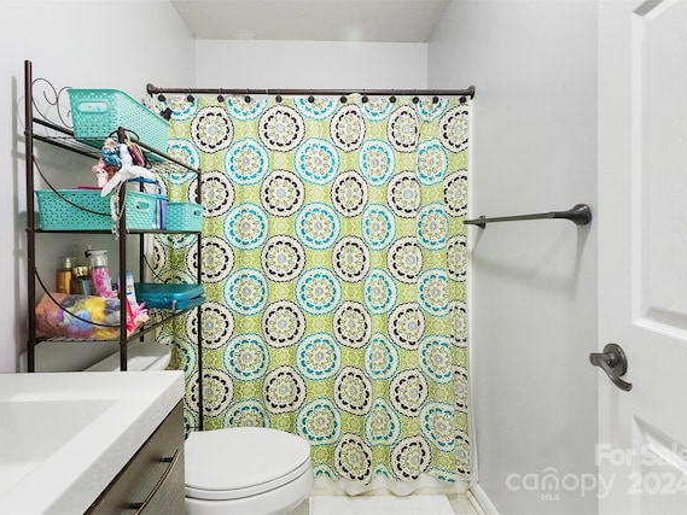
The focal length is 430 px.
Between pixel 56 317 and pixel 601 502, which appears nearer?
pixel 601 502

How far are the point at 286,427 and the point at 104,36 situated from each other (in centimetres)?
174

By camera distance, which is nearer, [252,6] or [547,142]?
[547,142]

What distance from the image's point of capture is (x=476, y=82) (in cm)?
186

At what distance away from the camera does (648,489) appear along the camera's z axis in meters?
0.73

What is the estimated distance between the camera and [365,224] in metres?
1.89

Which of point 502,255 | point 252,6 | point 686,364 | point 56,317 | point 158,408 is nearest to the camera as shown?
point 686,364

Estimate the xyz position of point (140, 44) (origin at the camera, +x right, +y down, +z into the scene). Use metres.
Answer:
(-0.87, -0.92, 1.80)

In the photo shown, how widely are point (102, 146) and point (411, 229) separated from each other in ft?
4.04

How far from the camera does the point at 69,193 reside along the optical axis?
1.14 metres

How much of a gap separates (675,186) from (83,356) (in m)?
1.65

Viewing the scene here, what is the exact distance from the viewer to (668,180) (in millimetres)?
687

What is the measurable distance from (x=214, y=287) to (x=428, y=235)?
0.98m

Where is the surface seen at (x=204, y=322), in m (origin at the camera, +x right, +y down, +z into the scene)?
(-0.61, 0.29, 1.87)

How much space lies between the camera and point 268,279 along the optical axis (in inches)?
74.3

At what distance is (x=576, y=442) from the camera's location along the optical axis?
1208 mm

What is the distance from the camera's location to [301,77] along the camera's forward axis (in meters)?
2.58

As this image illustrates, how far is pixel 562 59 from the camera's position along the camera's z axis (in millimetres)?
1230

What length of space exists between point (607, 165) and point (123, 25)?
5.79 ft

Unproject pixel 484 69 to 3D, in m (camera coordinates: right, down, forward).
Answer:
(0.58, -0.77, 1.76)

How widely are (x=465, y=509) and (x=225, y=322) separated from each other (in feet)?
4.37

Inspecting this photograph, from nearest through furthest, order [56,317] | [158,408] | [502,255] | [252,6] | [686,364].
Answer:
[686,364], [158,408], [56,317], [502,255], [252,6]
